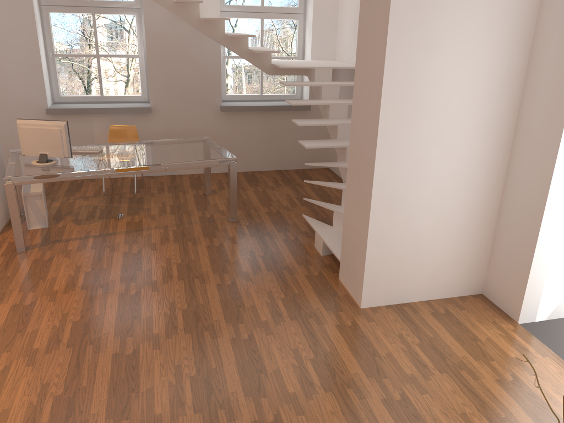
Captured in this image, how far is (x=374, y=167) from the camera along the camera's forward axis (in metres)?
3.50

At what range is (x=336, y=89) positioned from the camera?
5851 millimetres

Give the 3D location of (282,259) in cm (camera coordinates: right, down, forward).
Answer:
(1, 46, 470)

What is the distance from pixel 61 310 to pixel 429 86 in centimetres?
320

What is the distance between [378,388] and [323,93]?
3740mm

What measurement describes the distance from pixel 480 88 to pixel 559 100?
51 cm

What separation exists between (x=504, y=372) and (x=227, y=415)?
6.02ft

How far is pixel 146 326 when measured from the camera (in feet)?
11.8

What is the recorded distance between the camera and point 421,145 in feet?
11.6

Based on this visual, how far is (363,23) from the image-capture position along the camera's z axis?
3528 mm

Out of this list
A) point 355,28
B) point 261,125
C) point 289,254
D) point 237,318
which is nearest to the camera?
point 237,318

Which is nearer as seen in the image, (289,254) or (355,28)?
(289,254)

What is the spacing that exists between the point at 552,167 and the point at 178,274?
3092 mm

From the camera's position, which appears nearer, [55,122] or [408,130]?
[408,130]

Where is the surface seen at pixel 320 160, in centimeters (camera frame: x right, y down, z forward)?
(60, -81, 767)

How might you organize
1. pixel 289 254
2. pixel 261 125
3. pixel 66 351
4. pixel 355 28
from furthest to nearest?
pixel 261 125 > pixel 355 28 > pixel 289 254 > pixel 66 351

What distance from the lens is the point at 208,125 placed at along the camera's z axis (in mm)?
7044

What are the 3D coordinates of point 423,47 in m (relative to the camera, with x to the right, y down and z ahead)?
(0.95, -1.10, 3.27)

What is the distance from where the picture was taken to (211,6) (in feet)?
21.3

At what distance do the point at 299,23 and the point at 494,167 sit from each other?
4407 millimetres

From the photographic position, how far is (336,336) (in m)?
3.56

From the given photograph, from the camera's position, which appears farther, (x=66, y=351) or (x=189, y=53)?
(x=189, y=53)

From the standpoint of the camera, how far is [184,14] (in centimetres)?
583
